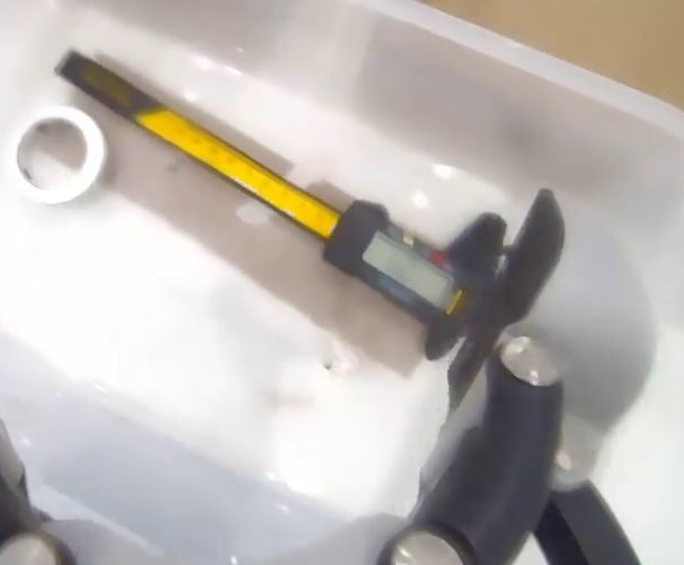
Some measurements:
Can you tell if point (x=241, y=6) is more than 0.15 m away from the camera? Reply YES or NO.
YES

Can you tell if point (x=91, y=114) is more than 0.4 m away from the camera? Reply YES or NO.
NO

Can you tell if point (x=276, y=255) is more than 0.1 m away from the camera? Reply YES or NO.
YES

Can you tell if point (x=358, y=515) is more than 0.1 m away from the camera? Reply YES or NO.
YES

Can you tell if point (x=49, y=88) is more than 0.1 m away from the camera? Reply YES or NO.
YES

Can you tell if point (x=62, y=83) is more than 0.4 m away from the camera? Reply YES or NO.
NO

